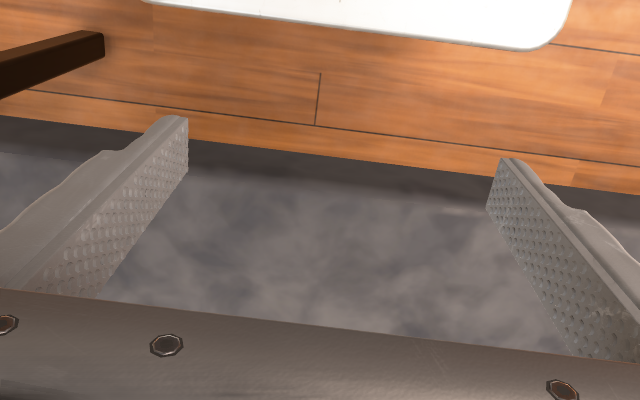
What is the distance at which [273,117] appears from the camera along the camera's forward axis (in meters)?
1.03

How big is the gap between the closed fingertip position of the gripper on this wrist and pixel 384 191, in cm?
10.4

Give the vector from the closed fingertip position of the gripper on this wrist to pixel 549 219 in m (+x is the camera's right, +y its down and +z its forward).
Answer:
(0.064, 0.021, -0.052)

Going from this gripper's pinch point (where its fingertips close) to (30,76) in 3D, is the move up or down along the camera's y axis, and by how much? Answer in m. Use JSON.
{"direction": "up", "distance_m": 0.170}

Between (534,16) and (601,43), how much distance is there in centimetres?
68.6

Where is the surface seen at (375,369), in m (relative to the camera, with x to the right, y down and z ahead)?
(0.008, 0.025, 0.072)

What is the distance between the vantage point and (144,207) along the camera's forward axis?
15.9 centimetres

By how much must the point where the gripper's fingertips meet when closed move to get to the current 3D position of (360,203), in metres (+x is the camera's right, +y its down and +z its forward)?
(0.016, 0.017, 0.098)

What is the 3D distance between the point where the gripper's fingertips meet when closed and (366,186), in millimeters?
103

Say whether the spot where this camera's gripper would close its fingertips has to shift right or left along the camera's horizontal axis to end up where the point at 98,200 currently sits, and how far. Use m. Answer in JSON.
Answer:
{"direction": "left", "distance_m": 0.068}

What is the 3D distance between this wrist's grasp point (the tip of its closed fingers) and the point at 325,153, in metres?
0.85

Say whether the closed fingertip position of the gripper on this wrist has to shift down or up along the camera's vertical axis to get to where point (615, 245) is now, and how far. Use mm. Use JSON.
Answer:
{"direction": "down", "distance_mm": 28}

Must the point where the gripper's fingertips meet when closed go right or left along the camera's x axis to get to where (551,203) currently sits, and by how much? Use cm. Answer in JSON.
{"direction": "right", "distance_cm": 6.8}

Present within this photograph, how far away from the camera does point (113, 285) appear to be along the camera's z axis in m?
0.34

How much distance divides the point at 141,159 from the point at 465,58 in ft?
2.99

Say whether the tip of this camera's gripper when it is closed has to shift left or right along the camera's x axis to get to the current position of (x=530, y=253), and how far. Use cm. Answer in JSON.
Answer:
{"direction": "right", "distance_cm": 6.2}

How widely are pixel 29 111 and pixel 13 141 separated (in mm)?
863

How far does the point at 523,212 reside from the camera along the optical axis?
6.82 inches

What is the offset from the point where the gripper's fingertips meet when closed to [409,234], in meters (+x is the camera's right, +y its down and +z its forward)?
(0.048, 0.037, 0.106)

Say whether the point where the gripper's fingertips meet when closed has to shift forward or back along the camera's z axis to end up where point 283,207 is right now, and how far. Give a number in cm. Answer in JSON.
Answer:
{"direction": "forward", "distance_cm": 10.1}
